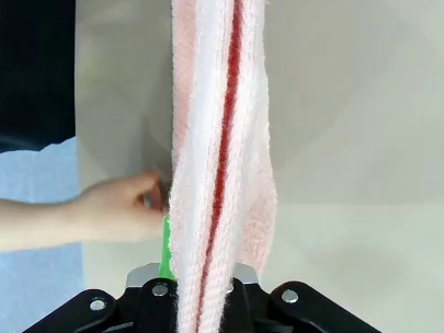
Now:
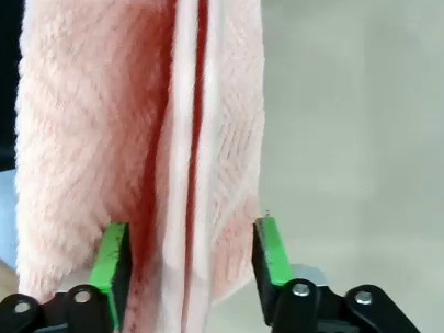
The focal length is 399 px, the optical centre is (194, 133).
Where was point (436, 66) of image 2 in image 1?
[425, 50]
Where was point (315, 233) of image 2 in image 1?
[303, 230]
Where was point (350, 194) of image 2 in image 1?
[338, 188]
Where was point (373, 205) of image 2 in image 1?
[363, 198]
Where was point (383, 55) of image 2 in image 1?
[368, 40]
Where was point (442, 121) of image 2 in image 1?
[433, 108]
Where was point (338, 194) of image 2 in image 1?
[326, 188]
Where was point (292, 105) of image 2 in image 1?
[274, 96]
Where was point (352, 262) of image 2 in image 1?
[343, 258]
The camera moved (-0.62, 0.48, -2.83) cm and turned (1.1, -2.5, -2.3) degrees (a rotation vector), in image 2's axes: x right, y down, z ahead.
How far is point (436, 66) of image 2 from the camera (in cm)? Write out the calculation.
Match in image 1: (425, 50)
Lens distortion: too large to triangulate
Depth by eye ≈ 43.5 cm
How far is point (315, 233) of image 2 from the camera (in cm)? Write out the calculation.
Match in image 1: (303, 230)
Lens distortion: too large to triangulate
Depth by eye ≈ 50.4 cm
